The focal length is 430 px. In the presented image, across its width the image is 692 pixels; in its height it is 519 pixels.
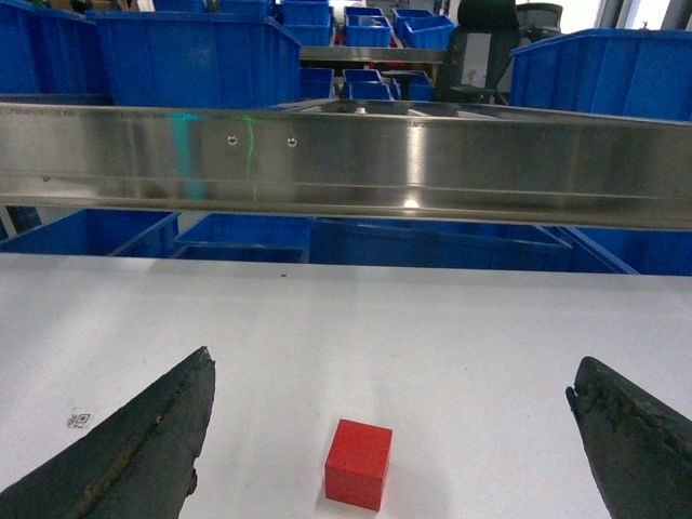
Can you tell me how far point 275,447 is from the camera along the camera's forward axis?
300 mm

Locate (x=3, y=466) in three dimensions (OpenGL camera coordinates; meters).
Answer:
(-0.232, -0.131, -0.284)

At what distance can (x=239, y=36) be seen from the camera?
0.81 metres

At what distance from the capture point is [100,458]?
65 mm

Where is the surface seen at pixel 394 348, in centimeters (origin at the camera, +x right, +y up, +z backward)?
(3.5, -7.3, -39.1)

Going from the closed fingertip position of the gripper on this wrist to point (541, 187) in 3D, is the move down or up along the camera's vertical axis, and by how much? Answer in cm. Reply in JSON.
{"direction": "up", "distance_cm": 10.2}

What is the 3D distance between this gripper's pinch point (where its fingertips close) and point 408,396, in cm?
25.6

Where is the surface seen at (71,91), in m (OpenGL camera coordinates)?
(-0.560, 0.351, -0.847)

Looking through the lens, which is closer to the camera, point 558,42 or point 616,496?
point 616,496

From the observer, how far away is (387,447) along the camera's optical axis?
25.8 centimetres

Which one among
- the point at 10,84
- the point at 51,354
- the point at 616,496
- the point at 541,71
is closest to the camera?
the point at 616,496

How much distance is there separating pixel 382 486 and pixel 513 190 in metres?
0.30

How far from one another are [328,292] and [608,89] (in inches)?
29.37

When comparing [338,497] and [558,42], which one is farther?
[558,42]

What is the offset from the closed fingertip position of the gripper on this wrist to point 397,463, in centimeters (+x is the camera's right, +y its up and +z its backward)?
(2.0, -10.9, -18.9)

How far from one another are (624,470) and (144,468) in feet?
0.29

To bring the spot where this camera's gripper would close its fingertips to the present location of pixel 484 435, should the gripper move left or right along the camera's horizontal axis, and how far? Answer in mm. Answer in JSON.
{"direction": "right", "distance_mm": 85}

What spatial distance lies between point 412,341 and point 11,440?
12.41 inches

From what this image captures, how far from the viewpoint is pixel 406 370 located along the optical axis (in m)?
0.37

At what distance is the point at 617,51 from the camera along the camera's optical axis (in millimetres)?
808

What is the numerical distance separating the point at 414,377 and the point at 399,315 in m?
0.09

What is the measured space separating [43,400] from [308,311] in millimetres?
227

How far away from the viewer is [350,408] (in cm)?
33.1

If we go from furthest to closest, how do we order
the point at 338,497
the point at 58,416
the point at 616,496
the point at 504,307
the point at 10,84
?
1. the point at 10,84
2. the point at 504,307
3. the point at 58,416
4. the point at 338,497
5. the point at 616,496

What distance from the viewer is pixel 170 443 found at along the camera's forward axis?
0.257ft

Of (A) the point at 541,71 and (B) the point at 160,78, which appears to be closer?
(B) the point at 160,78

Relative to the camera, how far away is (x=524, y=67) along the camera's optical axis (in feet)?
3.59
